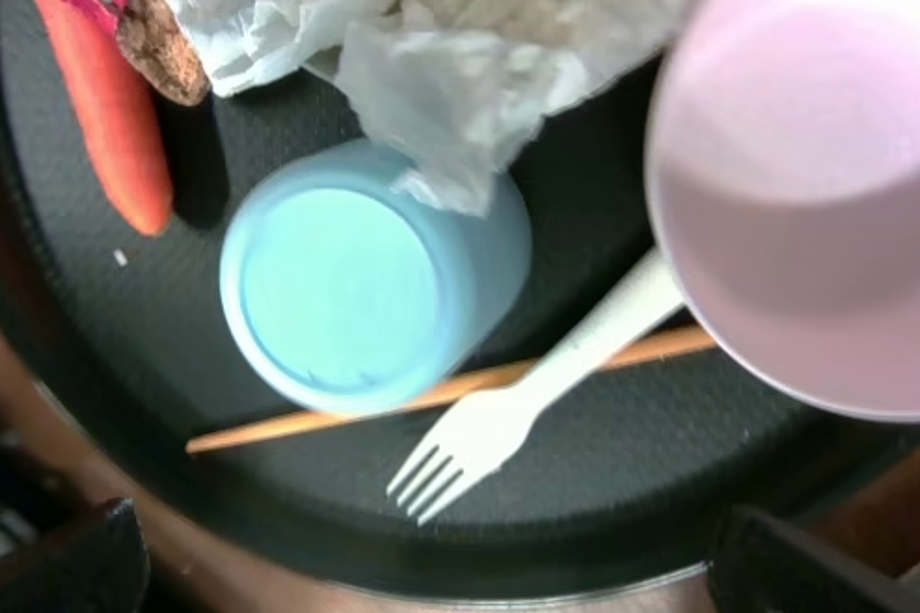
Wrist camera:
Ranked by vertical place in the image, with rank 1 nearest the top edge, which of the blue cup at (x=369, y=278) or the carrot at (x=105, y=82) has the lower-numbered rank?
The carrot

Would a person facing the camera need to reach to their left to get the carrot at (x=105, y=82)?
No

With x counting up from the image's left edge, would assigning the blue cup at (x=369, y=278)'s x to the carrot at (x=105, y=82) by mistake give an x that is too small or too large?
Too large

